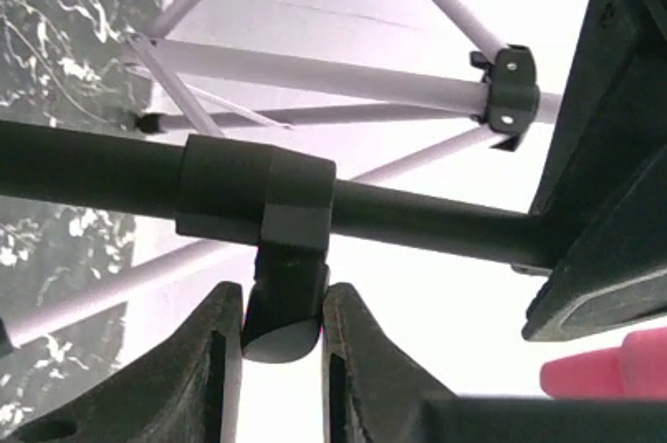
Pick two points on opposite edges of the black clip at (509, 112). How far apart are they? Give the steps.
Physical span: about 5.8 cm
Opposite edges: (501, 50), (515, 149)
Apparent span = sqrt((515 - 501)^2 + (149 - 50)^2) = 100 px
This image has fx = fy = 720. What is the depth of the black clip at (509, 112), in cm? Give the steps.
Depth = focal length * physical span / apparent span = 720 * 5.8 / 100 = 41.8 cm
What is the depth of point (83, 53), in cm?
44.3
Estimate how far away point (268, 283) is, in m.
0.139
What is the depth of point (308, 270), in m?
0.139
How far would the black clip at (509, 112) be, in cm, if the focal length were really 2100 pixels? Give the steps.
Depth = focal length * physical span / apparent span = 2100 * 5.8 / 100 = 121.8 cm
